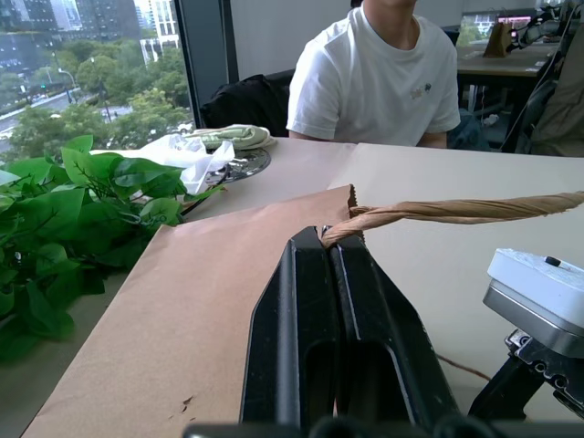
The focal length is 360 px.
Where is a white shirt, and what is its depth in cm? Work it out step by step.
Position in the image: (359, 88)
Edges: (295, 69), (456, 83)
Apparent span = √((456 − 295)² + (83 − 69)²) = 162 px
Actual span ≈ 41.0 cm
Depth = focal length × actual span ÷ apparent span = 360 × 41.0 ÷ 162 = 91.1 cm
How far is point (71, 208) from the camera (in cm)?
33.0
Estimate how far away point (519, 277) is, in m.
0.138
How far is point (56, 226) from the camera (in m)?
0.327
